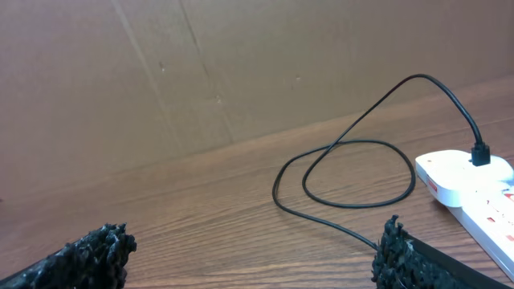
Input: I want to know the distance between the gripper fingertips and the connector at (x=480, y=152). Answer in cm. Just the number.
Output: 28.0
